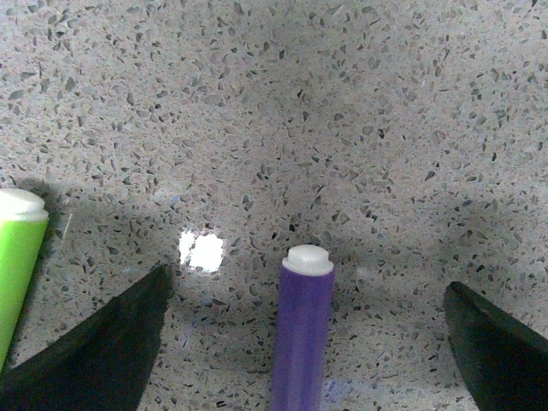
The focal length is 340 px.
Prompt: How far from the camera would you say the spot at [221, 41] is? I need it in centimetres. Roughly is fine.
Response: 10 centimetres.

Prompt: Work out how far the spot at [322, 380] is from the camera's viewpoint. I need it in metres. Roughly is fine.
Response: 0.11 metres.

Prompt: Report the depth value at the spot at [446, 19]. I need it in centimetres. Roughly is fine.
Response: 10 centimetres.

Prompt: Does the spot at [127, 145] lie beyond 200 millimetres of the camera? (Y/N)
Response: N.

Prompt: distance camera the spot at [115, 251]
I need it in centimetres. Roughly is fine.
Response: 10 centimetres.

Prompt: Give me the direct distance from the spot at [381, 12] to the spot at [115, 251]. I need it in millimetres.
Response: 106 millimetres.

